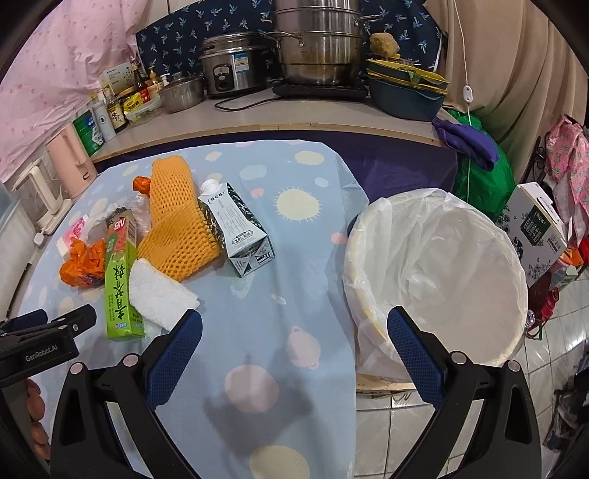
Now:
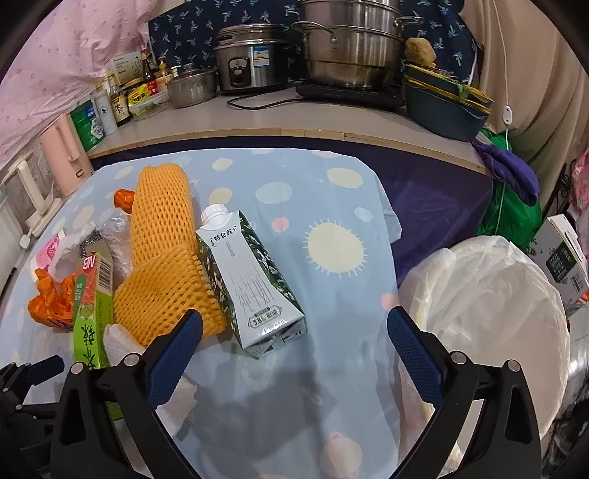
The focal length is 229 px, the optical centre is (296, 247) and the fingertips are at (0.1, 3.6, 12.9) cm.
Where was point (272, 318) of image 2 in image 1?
[247, 237]
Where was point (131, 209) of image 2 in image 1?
[149, 188]
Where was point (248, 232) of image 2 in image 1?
[232, 193]
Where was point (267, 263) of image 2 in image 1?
[245, 209]
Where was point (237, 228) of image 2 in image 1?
[225, 192]
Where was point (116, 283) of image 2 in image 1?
[139, 240]
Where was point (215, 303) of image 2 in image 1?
[211, 237]
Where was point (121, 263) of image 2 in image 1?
[142, 226]
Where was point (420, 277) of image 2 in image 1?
[358, 217]
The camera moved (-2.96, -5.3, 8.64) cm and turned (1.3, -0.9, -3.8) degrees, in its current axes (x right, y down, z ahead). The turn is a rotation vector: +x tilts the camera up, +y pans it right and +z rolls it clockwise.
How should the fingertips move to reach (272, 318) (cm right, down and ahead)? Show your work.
In image 1: (247, 237)
Lens distortion: small
With the camera's turn undone = (247, 237) rotated by (-1.3, 0.9, 3.8) degrees = (251, 239)
Shift in y = 239 - 318 = -79 px
Pixels from centre = 239 - 247 = -8 px
Depth = (focal length * move down - pixels from centre * move ahead) / shift = (229 * (-5.3) - (-8) * 8.64) / (-79) = (-1213.7 - (-69.12)) / (-79) = -1144.58 / (-79) = 14.5 cm
Right of the camera = (x - centre x) * depth / focal length = (272 - 296) * 14.5 / 229 = -1.5 cm
Down from the camera = (y - centre y) * depth / focal length = (318 - 247) * 14.5 / 229 = 4.5 cm
Offset = (right, down, depth) - fingertips = (-1.5, 4.5, 14.5) - (0.1, 3.6, 12.9) = (-1.6, 0.9, 1.6) cm
Between the fingers? maybe
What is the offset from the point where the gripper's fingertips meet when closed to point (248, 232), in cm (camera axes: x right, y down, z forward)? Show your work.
In image 1: (232, 193)
Lens distortion: too large to triangulate
Depth by eye ~ 18.5 cm
Right of the camera = (x - centre x) * depth / focal length = (248 - 296) * 18.5 / 229 = -3.9 cm
Down from the camera = (y - centre y) * depth / focal length = (232 - 247) * 18.5 / 229 = -1.2 cm
Offset = (right, down, depth) - fingertips = (-3.9, -1.2, 18.5) - (0.1, 3.6, 12.9) = (-4.0, -4.8, 5.6) cm
Between the fingers? no
